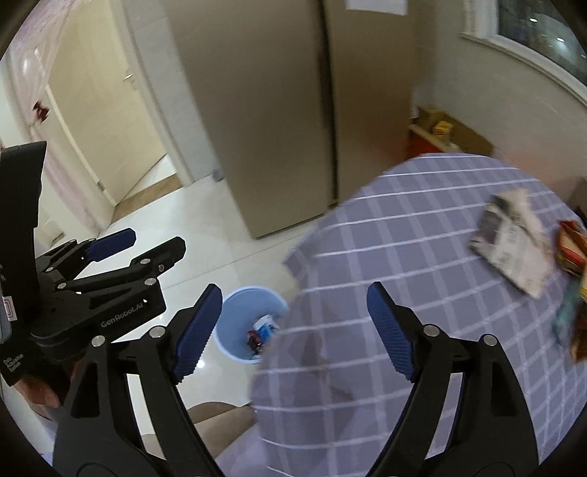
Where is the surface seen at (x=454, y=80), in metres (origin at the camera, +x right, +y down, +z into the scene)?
(0.875, -0.805, 0.814)

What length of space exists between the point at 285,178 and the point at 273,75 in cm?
42.0

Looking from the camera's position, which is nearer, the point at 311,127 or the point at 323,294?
the point at 323,294

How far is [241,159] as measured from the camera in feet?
2.50

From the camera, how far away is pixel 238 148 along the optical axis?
727mm

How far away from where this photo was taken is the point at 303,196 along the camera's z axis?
3.295ft

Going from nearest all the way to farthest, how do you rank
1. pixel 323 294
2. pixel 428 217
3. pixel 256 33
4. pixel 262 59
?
pixel 323 294, pixel 428 217, pixel 256 33, pixel 262 59

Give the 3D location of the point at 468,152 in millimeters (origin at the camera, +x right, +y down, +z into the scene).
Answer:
(986, -425, 961)

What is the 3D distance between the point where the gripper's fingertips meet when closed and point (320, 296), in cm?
5.9

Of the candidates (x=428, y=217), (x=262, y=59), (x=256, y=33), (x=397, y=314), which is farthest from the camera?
(x=262, y=59)

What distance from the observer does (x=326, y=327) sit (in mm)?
163

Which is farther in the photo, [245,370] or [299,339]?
[245,370]

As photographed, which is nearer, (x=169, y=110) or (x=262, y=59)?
(x=262, y=59)

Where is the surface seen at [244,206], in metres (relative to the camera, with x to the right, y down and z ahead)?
(-0.212, -0.085, 0.921)

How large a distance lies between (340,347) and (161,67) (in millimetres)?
1477

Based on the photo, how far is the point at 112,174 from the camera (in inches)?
58.39

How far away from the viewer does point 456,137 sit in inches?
39.16

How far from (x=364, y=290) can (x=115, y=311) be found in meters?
0.18

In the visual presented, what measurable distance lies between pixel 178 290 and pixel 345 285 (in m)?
1.05

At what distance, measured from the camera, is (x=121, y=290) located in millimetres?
85

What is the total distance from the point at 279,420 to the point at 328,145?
2.967 feet

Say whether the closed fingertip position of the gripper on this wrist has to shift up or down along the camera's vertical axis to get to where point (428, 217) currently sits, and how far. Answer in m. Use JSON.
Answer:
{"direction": "up", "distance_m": 0.046}

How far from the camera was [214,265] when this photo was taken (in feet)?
3.45

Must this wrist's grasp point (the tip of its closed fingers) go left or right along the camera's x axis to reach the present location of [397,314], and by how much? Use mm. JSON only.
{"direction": "right", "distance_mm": 41}

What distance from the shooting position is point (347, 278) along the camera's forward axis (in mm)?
188

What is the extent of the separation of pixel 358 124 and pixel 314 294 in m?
0.83

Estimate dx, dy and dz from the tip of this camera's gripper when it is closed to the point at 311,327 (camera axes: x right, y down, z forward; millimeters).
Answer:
(11, 43, 36)
